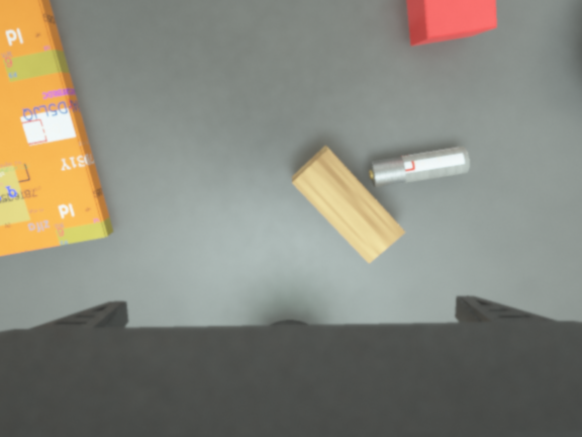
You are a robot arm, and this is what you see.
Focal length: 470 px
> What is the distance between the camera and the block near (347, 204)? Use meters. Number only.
0.248
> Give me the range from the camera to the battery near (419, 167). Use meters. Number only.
0.248
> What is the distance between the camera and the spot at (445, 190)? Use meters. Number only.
0.265
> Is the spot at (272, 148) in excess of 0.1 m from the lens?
Yes.
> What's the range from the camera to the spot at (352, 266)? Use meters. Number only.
0.276
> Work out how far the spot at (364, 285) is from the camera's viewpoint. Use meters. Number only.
0.279
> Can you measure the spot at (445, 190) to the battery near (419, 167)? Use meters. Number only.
0.028
